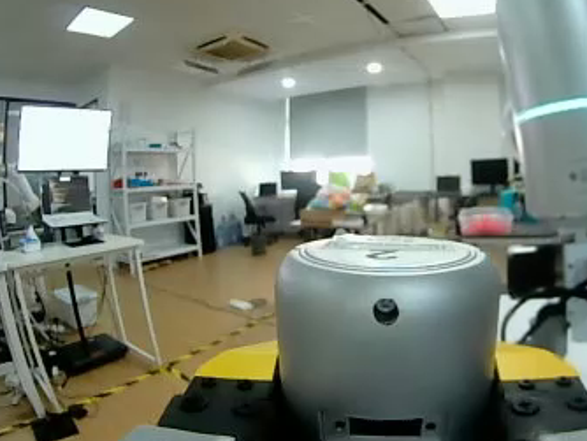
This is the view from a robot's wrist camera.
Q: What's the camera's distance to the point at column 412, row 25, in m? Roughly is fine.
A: Approximately 3.42 m.
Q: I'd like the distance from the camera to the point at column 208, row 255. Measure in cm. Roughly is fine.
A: Approximately 511 cm.
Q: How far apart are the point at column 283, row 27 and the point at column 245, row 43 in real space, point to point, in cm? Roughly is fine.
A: Approximately 61 cm.
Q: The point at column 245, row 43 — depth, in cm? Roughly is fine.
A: Approximately 398 cm.
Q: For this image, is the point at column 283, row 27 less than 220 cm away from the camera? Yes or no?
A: No.
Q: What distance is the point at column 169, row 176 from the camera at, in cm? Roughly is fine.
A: Approximately 514 cm.
